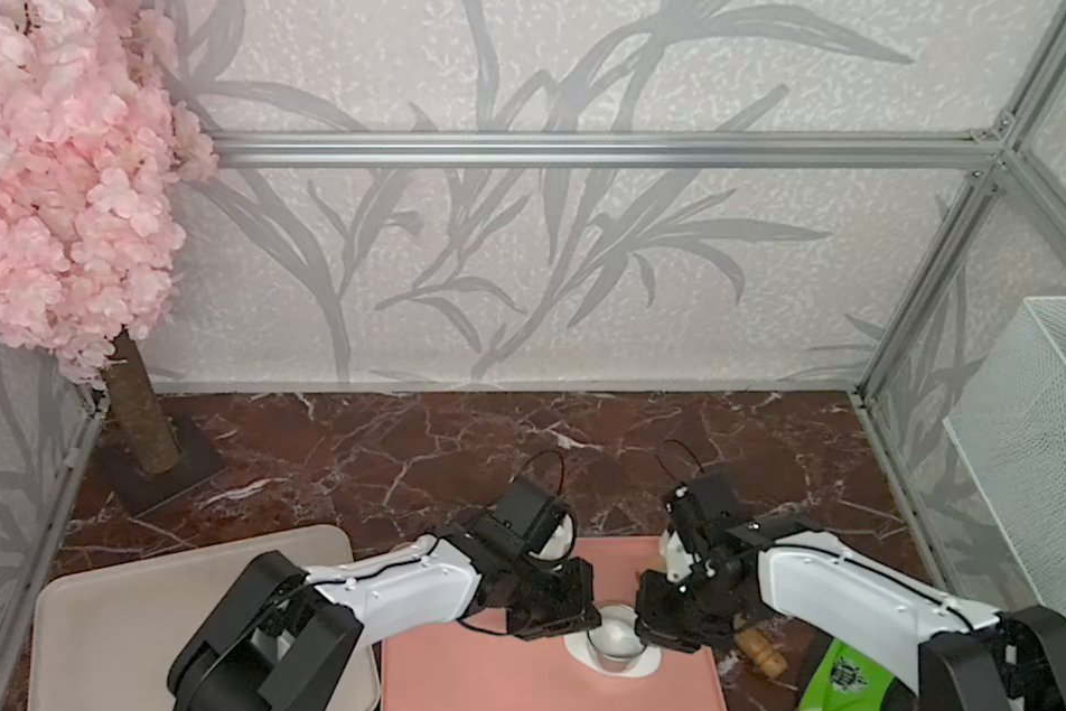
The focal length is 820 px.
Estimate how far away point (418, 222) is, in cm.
106.5
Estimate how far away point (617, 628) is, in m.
0.96
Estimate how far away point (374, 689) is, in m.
0.92
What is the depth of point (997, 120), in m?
0.95
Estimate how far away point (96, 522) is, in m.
1.09
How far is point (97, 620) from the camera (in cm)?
98.1
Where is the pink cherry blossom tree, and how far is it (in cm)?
(19, 165), 70.0 cm
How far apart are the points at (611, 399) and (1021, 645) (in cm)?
73.2
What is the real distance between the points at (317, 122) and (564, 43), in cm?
29.1
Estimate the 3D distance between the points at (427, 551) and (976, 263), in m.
0.84
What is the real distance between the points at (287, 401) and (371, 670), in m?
0.46
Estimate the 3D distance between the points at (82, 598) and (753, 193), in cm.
97.2
